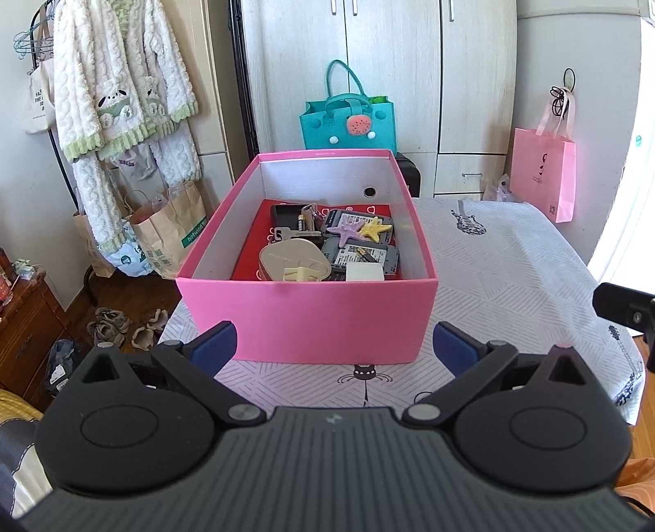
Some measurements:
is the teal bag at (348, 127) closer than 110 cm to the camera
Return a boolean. true
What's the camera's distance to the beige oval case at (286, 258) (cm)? Depth: 34.3 cm.
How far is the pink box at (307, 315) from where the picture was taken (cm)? I'd estimate 23.3 cm.
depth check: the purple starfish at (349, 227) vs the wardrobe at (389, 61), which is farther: My answer is the wardrobe.
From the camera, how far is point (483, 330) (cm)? I'd estimate 29.9 cm.
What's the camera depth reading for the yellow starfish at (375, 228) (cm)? That's 40.9 cm.
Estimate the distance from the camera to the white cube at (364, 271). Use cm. I'd estimate 32.9 cm.
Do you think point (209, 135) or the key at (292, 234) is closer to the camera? the key at (292, 234)
